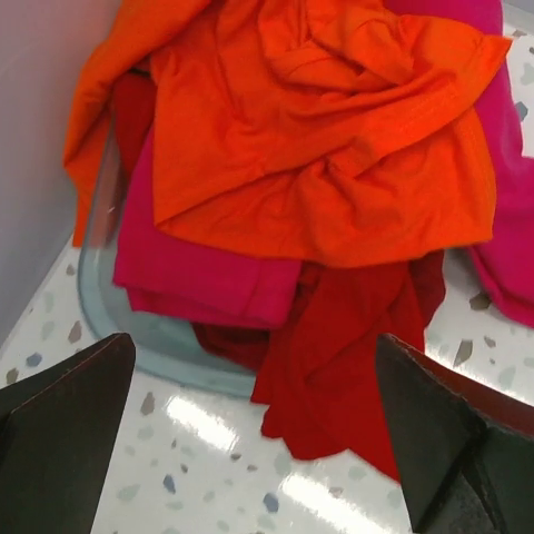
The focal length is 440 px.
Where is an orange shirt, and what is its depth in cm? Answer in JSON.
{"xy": [319, 138], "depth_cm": 28.2}
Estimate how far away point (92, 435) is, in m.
0.11
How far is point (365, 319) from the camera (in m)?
0.28
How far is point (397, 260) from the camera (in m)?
0.27
